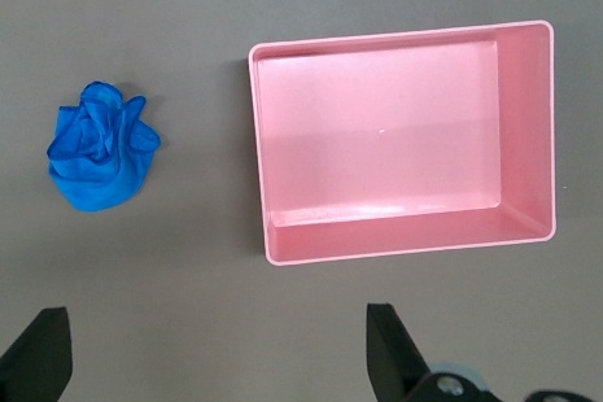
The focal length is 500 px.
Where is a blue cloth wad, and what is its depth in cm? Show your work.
Pixel: (100, 147)
Edge pixels: (80, 209), (121, 94)
Apparent size = √((121 − 80)² + (209 − 94)²) = 122 px
Physical size ≈ 15.3 cm
Distance from the camera = focal length × physical size ÷ apparent size = 500 × 15.3 ÷ 122 = 62.7 cm
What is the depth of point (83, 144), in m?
0.605
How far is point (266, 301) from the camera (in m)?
0.656
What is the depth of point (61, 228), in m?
0.643
